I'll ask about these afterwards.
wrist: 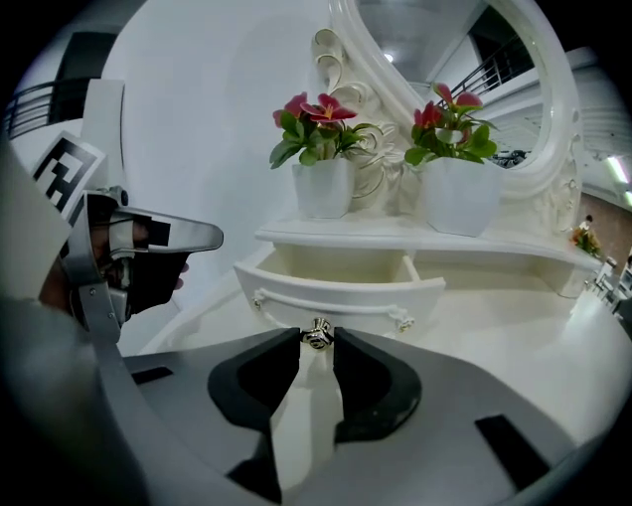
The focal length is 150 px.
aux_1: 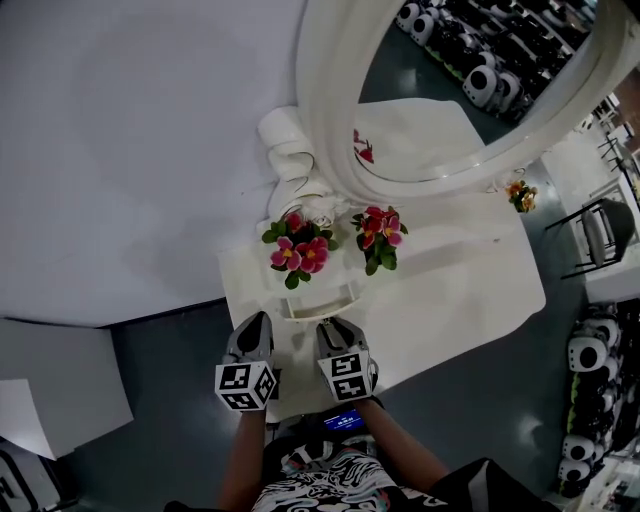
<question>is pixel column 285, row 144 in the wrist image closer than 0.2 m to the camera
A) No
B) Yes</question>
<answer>B) Yes</answer>
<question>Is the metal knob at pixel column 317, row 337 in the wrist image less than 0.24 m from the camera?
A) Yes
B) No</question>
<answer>A) Yes</answer>
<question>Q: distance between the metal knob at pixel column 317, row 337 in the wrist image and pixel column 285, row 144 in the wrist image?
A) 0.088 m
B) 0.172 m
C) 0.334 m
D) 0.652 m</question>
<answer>B) 0.172 m</answer>
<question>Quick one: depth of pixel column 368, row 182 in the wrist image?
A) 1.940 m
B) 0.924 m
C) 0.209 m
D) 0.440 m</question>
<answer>C) 0.209 m</answer>
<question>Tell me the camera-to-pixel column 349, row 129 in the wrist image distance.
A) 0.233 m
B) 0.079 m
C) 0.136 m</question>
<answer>C) 0.136 m</answer>
